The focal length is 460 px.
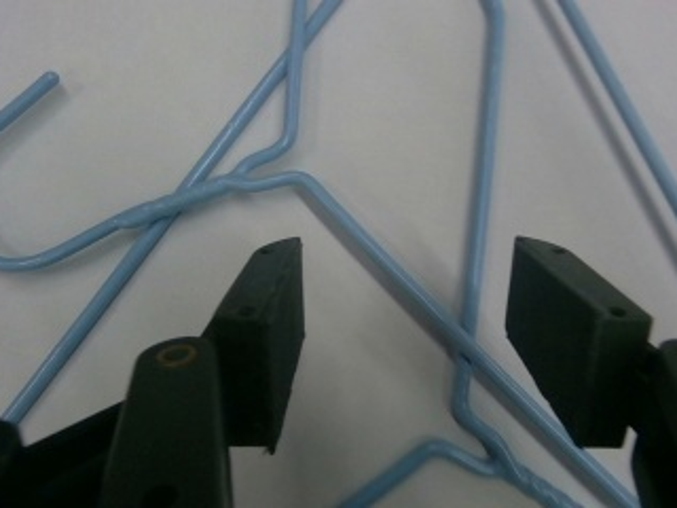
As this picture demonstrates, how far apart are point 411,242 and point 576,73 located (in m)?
0.079

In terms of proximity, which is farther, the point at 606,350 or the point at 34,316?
the point at 34,316

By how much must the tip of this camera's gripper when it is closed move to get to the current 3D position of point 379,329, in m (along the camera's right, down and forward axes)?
(-0.004, 0.013, 0.018)

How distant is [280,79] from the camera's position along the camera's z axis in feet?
0.486

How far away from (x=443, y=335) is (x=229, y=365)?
0.072 metres

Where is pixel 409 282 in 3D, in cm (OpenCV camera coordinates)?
(2.0, 0.8, 13.1)

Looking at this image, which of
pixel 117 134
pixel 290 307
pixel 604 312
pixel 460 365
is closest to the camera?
pixel 604 312

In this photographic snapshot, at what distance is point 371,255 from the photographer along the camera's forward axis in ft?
0.439

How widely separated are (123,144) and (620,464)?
171mm

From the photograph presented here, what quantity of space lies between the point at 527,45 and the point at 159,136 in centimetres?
12.1

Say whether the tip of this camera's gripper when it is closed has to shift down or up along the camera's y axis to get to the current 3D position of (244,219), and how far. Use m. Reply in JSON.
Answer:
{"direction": "up", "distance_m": 0.019}

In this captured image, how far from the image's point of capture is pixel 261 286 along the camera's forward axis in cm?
8.2

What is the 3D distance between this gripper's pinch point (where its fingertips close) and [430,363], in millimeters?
29

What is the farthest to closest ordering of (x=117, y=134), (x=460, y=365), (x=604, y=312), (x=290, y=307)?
1. (x=117, y=134)
2. (x=460, y=365)
3. (x=290, y=307)
4. (x=604, y=312)

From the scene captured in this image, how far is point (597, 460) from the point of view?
11.9 cm

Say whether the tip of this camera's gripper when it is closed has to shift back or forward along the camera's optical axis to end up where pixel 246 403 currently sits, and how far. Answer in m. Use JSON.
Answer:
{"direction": "back", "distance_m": 0.037}

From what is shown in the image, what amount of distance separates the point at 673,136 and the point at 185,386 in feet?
0.515

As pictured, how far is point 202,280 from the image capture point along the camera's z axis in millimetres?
135

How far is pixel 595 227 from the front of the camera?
13.3cm

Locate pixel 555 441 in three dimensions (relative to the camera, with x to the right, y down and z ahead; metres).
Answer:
(0.059, 0.051, 0.120)

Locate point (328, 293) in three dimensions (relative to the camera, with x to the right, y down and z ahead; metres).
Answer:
(-0.003, 0.011, 0.133)

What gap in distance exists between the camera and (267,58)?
0.150 meters

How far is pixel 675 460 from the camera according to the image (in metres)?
0.059

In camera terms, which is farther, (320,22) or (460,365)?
(320,22)

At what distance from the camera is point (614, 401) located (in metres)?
0.071

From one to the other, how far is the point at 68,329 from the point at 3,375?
2.1 centimetres

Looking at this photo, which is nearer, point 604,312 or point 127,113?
point 604,312
